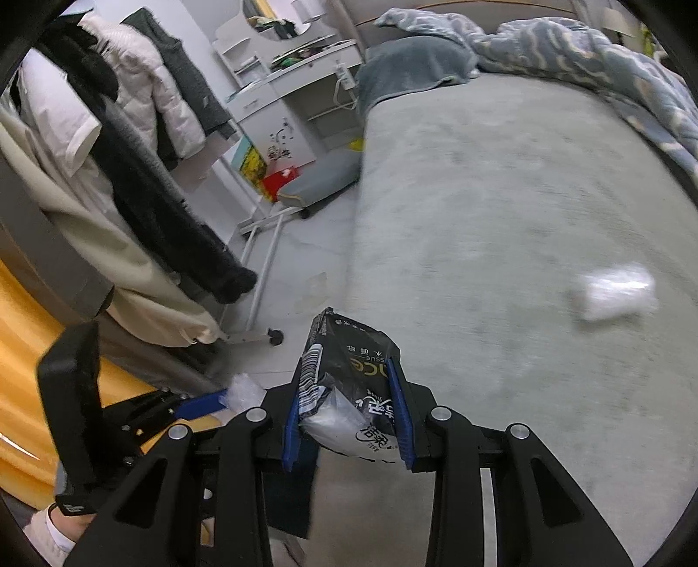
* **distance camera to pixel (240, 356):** 872 millimeters
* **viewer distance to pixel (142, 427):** 137 millimeters
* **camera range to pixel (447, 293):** 198 millimeters
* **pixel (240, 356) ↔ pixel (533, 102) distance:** 1108 millimeters
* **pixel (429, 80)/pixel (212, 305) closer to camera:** Pixel (429, 80)
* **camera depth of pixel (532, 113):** 308 millimeters
